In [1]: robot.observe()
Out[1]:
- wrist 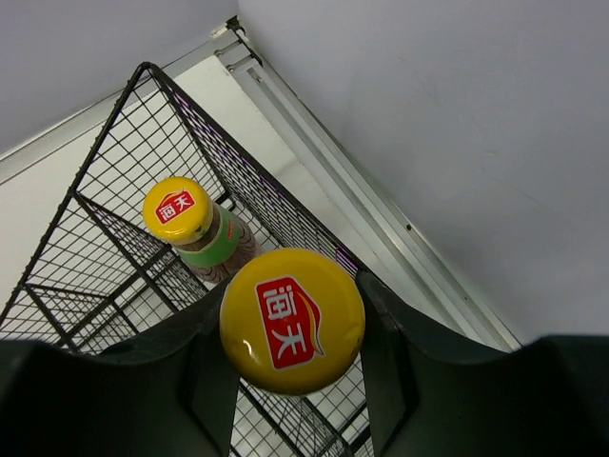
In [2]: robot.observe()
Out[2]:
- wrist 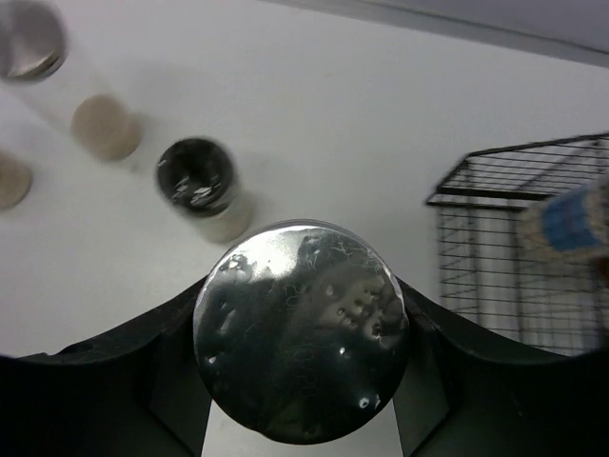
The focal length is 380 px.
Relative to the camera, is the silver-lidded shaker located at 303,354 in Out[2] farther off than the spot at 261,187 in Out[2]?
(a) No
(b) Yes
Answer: (a)
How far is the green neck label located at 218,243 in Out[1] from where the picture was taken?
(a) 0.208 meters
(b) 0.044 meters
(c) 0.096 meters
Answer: (a)
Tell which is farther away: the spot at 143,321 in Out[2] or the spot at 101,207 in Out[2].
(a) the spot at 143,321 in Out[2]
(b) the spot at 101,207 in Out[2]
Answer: (b)
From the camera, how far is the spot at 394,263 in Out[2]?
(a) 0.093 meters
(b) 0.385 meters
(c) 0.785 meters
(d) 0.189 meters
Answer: (b)
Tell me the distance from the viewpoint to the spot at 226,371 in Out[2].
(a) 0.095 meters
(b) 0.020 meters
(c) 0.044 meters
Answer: (a)
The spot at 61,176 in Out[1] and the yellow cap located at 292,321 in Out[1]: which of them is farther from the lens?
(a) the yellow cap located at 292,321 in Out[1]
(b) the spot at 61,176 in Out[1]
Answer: (b)
